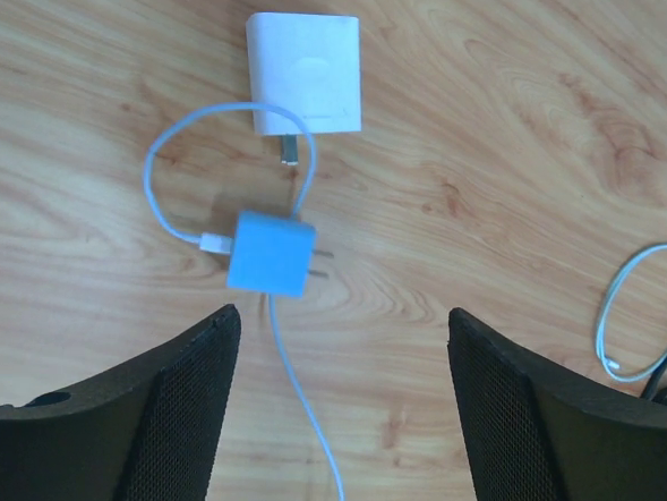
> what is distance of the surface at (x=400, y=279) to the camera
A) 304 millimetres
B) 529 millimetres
A
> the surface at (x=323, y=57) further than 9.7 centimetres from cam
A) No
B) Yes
B
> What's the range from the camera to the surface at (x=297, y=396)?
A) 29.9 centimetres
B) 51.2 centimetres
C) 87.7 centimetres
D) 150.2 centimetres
A
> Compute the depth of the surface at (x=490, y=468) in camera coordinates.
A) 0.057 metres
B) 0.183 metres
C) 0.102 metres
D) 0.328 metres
C
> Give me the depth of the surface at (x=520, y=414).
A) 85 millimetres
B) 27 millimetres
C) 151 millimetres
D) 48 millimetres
A
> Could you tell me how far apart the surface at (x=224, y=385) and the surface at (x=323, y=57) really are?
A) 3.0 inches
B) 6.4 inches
B
